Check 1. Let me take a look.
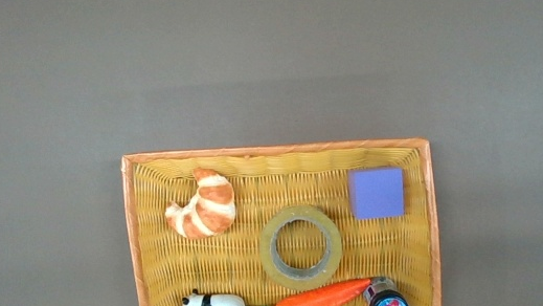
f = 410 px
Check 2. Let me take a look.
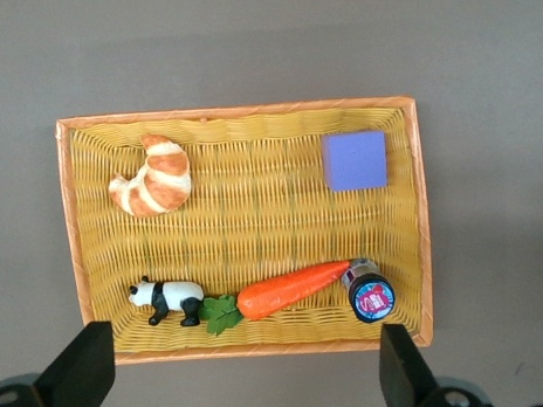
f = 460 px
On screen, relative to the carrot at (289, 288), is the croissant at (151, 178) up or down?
Up.
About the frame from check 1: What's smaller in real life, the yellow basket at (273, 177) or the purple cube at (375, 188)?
The purple cube.
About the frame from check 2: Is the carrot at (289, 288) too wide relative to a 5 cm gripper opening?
No.
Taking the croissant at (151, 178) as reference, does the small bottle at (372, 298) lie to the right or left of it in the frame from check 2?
Right.
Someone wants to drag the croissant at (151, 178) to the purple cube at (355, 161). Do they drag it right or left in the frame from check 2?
Right.
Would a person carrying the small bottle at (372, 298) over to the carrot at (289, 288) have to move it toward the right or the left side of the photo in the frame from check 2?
Left.
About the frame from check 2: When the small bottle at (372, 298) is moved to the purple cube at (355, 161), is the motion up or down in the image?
Up.
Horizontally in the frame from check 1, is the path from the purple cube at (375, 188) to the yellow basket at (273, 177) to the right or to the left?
Left.
